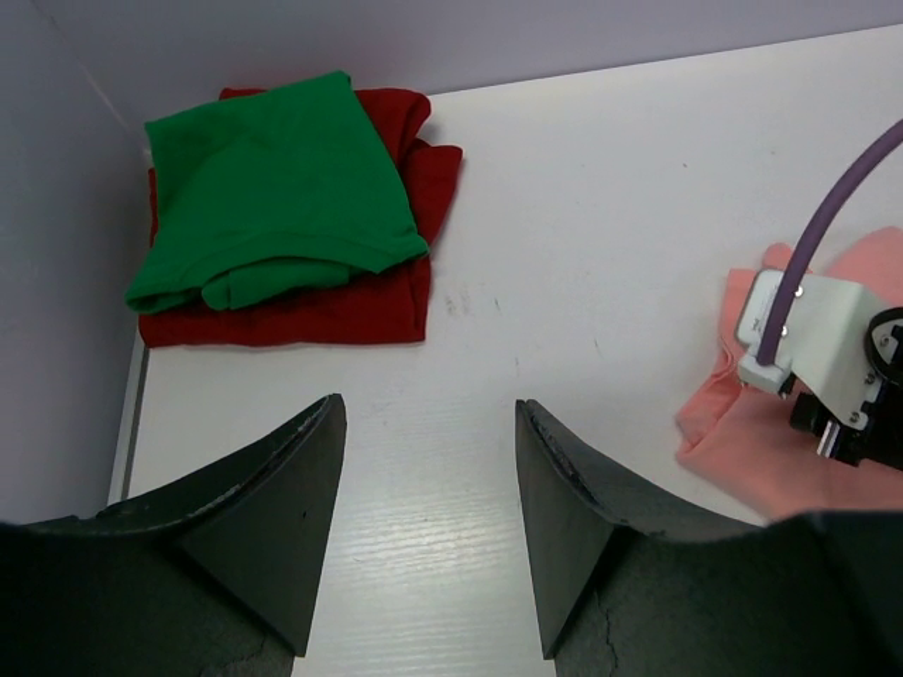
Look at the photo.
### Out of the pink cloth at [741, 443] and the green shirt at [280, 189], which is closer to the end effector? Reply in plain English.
That would be the pink cloth.

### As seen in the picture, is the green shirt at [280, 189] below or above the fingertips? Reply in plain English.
In the picture, the green shirt at [280, 189] is above the fingertips.

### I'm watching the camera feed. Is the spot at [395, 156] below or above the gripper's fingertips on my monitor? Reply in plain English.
The spot at [395, 156] appears above the gripper's fingertips in the 2D image.

